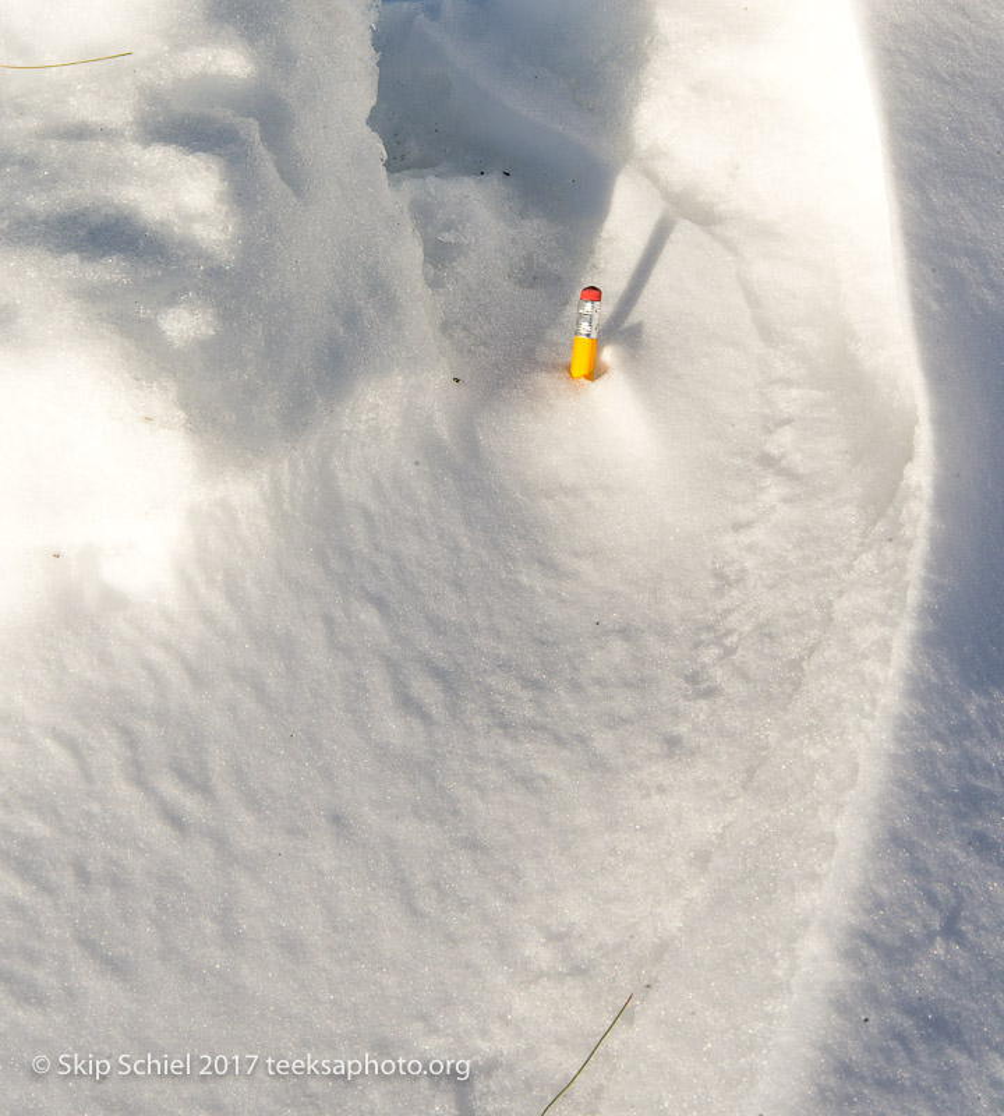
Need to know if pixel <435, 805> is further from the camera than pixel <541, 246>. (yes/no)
no

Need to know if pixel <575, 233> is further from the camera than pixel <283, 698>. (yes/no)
yes

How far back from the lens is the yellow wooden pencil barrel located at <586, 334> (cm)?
31.6

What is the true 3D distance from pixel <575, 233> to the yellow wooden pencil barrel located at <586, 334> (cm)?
5.5

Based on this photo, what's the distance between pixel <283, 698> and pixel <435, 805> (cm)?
4.9

